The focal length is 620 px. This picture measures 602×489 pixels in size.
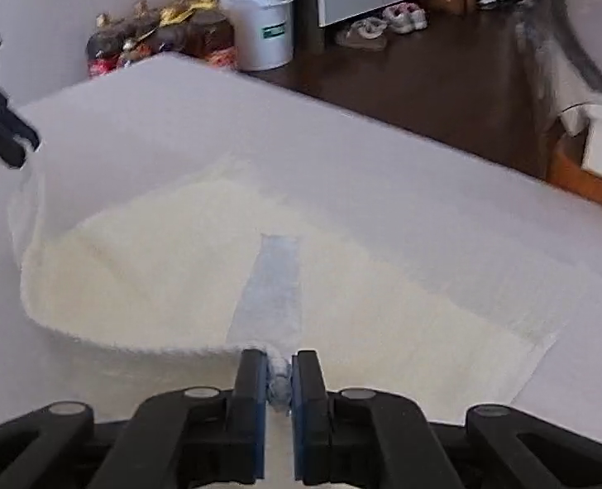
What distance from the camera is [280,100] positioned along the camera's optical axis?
56.6cm

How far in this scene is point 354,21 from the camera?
8.062 ft

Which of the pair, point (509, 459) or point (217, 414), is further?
point (217, 414)

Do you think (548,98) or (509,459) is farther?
(548,98)

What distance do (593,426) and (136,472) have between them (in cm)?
25.7

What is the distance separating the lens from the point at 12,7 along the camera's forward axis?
66.85 inches

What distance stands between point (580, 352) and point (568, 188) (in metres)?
0.171

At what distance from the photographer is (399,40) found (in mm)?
2498

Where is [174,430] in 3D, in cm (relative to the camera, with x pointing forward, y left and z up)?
(8.6, 1.8, -2.7)

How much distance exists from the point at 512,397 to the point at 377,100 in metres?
1.872

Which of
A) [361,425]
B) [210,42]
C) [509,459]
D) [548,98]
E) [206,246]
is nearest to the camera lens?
[509,459]

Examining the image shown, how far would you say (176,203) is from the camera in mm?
431

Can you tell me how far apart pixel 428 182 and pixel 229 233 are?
0.497 ft

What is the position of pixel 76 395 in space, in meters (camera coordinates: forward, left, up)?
(0.289, 0.113, -0.077)

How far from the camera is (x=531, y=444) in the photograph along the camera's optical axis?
0.273 ft

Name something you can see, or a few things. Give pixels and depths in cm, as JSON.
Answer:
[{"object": "white bucket", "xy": [260, 11], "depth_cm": 212.3}, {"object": "towel", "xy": [188, 275], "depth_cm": 36.8}]

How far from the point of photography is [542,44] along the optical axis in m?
0.459

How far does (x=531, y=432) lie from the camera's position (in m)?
0.084
